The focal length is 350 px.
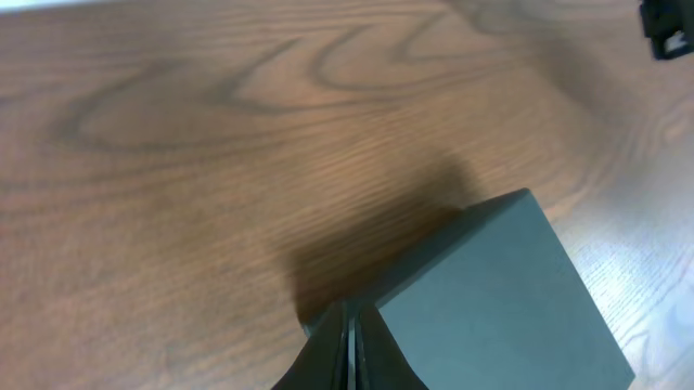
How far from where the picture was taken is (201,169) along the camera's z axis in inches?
10.95

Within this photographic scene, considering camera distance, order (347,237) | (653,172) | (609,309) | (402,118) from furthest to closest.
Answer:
(653,172) > (609,309) > (402,118) > (347,237)

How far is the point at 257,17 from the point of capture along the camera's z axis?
1.086 feet

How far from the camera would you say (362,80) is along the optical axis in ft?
1.176

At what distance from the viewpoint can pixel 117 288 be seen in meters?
0.238

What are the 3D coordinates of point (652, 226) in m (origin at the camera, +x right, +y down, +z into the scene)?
(0.420, 0.044, 0.485)

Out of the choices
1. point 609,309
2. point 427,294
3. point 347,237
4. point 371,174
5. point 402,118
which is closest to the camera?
point 427,294

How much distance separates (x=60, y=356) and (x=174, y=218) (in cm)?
10.7

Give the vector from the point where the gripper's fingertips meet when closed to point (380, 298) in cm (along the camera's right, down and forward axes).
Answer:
(2.0, 3.3, 13.2)

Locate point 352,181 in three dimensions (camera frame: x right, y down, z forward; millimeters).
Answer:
(2, -13, 326)

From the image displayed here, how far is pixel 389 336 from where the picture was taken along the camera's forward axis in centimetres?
7.2

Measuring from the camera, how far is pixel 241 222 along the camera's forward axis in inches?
11.03

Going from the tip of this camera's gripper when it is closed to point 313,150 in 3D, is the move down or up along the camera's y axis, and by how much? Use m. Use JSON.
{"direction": "up", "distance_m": 0.075}

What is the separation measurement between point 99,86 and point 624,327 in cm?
59.2

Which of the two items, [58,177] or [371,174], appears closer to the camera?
[58,177]

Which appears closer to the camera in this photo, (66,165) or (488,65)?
(66,165)

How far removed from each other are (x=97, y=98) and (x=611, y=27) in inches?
28.46

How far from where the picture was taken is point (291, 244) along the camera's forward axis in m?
0.291

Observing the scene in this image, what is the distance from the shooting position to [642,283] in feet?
1.470

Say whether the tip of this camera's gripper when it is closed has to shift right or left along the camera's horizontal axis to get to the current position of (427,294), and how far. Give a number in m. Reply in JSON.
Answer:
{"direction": "right", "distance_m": 0.052}

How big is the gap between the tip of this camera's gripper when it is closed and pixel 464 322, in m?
0.171

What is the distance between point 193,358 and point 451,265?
192 millimetres

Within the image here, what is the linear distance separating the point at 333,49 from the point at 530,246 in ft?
0.848

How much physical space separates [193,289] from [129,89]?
6.44 inches

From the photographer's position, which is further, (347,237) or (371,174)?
(371,174)

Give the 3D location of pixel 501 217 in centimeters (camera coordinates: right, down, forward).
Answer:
(11.8, 1.7, 27.4)

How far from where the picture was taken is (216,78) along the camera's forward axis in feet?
0.987
